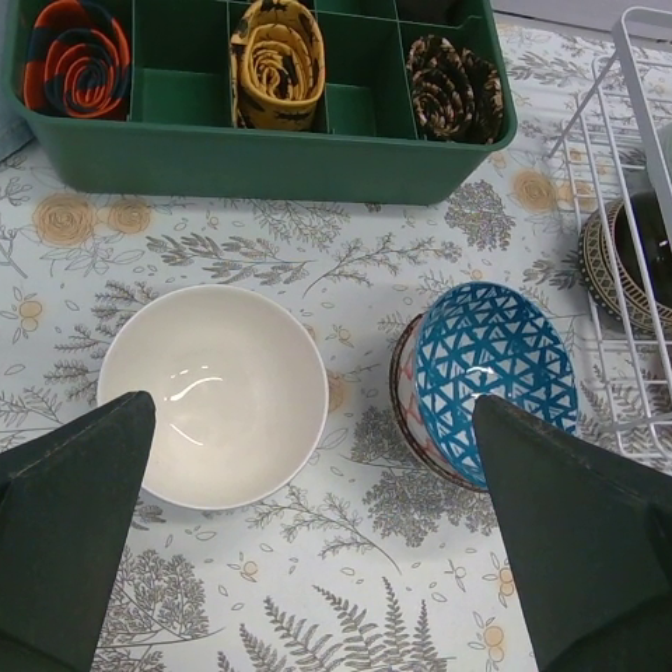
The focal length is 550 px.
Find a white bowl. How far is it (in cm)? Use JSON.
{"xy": [214, 395], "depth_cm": 33.6}
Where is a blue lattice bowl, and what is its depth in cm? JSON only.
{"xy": [494, 381], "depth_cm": 35.1}
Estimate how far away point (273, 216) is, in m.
0.392
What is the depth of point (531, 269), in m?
0.423
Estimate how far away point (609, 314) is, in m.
0.396
